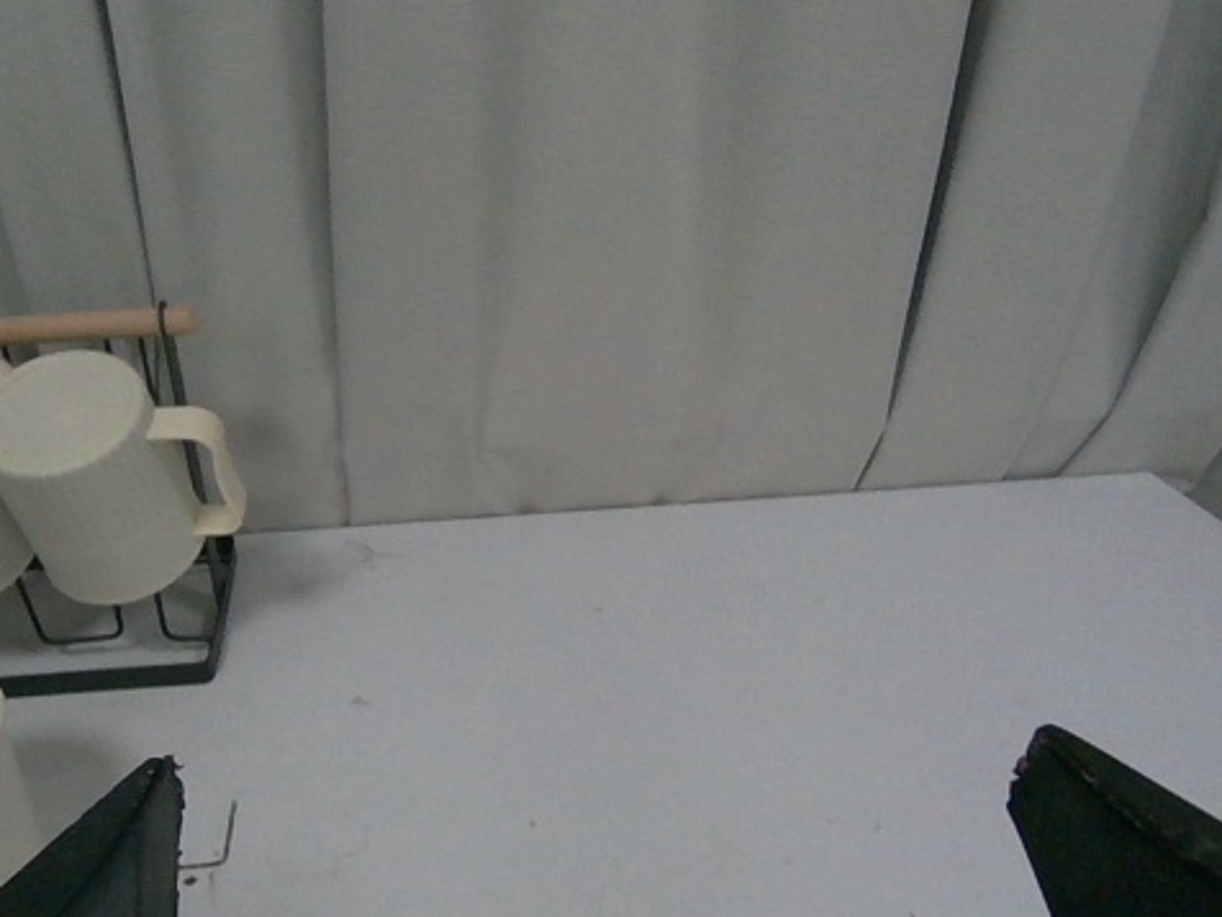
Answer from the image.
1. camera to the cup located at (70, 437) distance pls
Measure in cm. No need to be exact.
43 cm.
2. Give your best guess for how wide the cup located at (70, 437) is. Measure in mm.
92 mm.
